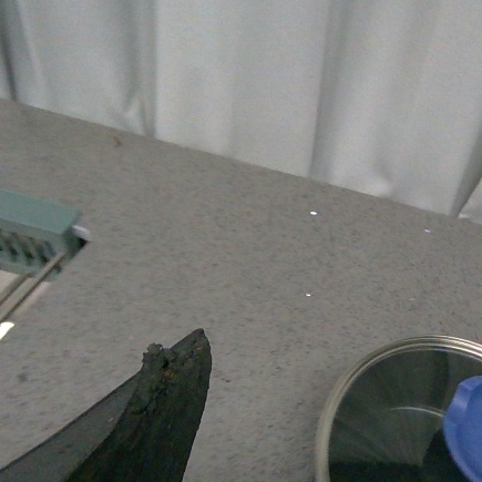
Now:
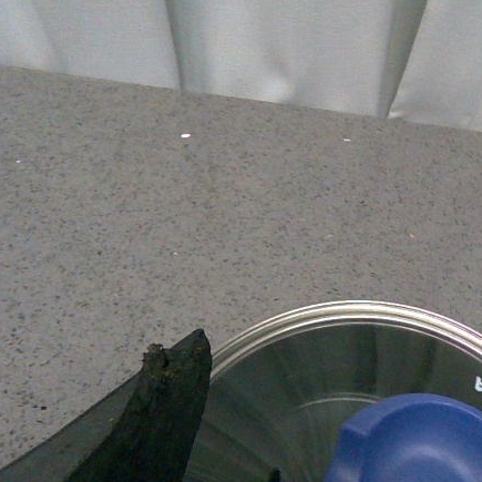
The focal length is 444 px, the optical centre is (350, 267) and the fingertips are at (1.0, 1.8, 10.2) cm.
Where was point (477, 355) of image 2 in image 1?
out of view
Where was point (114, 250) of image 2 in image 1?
[268, 287]
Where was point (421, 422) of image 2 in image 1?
out of view
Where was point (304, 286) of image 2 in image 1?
[394, 331]
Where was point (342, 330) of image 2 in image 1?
[426, 355]
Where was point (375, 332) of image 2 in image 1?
[447, 359]
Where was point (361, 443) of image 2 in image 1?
[468, 394]
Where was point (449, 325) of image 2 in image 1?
out of view
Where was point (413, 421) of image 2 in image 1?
out of view
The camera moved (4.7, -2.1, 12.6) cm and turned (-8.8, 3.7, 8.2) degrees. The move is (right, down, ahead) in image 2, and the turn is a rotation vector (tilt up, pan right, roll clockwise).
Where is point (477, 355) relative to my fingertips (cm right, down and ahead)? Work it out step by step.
In image 1: out of view, so can't triangulate
Estimated depth ≈ 16.6 cm
Right of the camera = (x - centre x) * depth / focal length = (477 - 350) * 16.6 / 444 = 4.7 cm
Down from the camera = (y - centre y) * depth / focal length = (355 - 267) * 16.6 / 444 = 3.3 cm
Offset = (right, down, depth) - fingertips = (4.7, 3.3, 16.6) - (1.0, 1.8, 10.2) = (3.7, 1.5, 6.4) cm
If I closed now, would that point be between the fingertips? no
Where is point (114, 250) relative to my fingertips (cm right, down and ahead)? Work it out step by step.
In image 1: (268, 287)
Lens distortion: small
Without the rotation = (268, 287) rotated by (8.8, -3.7, -8.2) degrees = (237, 232)
Parallax in x = 237 - 114 = 123 px
Pixels from centre = 237 - 350 = -113 px
Depth = (focal length * move right - pixels from centre * move ahead) / parallax = (444 * 4.7 - (-113) * 12.6) / 123 = (2086.8 - (-1423.8)) / 123 = 3510.6 / 123 = 28.5 cm
Right of the camera ≈ -15.3 cm
Down from the camera ≈ -1.1 cm
Offset = (right, down, depth) - fingertips = (-15.3, -1.1, 28.5) - (1.0, 1.8, 10.2) = (-16.3, -2.9, 18.3) cm
If I closed now, would that point be between the fingertips? no
